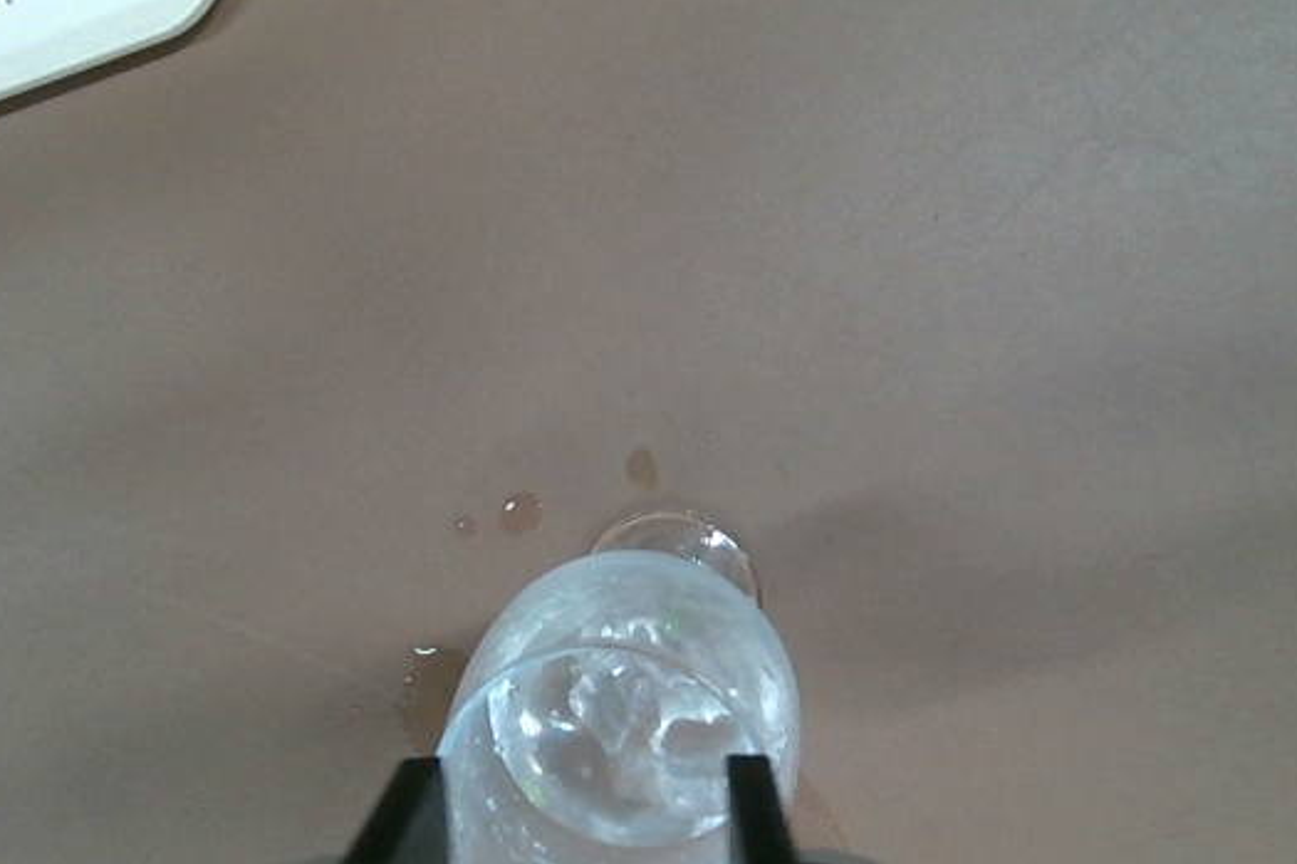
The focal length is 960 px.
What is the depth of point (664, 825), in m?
0.20
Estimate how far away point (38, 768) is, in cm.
39.5
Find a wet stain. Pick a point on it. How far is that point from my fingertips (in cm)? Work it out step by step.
Where the fingertips would meet: pixel (583, 803), depth ≈ 16.4 cm
Wet stain: pixel (434, 674), depth ≈ 37.7 cm
Ahead = object depth − fingertip depth = 37.7 − 16.4 = 21.3 cm
Right of the fingertips ≈ -7.3 cm
Down from the fingertips ≈ 2.7 cm
Total distance = √(ahead² + right² + down²) = √(21.3² + (-7.3)² + 2.7²) = 22.7 cm
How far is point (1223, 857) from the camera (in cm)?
35.4
